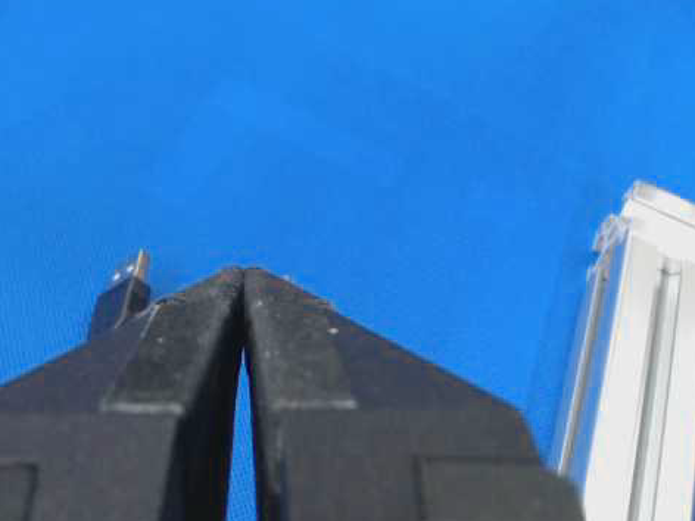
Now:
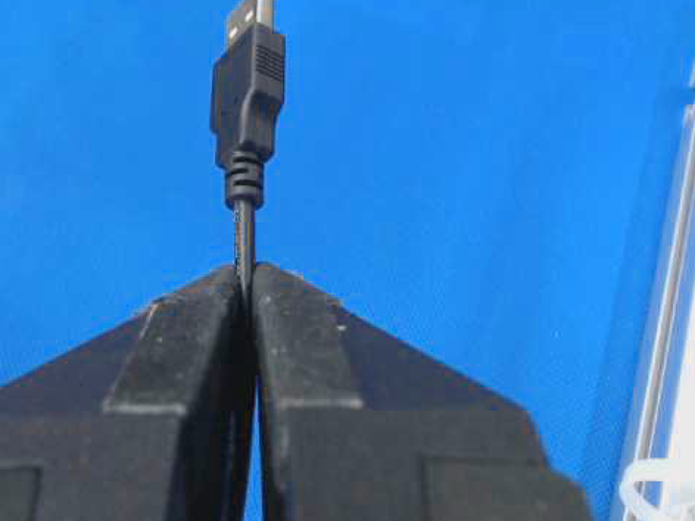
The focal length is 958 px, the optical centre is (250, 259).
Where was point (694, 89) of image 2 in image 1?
[596, 251]
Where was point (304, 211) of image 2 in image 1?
hidden
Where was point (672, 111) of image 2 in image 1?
[575, 268]
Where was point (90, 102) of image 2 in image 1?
[21, 181]
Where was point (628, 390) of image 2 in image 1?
hidden
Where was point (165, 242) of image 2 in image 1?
[77, 315]
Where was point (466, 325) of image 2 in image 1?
hidden
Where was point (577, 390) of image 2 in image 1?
hidden
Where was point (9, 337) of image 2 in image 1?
out of view
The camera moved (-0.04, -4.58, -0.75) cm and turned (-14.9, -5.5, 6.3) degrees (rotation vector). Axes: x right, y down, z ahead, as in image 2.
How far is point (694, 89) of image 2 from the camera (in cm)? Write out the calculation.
In image 1: (596, 251)
Lens distortion: small
Corrected for the turn = (596, 251) rotated by (14.9, 5.5, -6.3) degrees = (705, -58)
Disparity in y = -58 - 89 = -147 px
Pixels from centre = -58 - 259 = -317 px
Depth = (focal length · move down - pixels from centre · move ahead) / disparity = (958 · (-4.58) - (-317) · (-0.75)) / (-147) = (-4387.64 - 237.75) / (-147) = -4625.39 / (-147) = 31.5 cm
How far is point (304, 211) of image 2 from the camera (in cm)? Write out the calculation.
In image 1: hidden, so can't triangulate
Estimated depth ≈ 28.4 cm
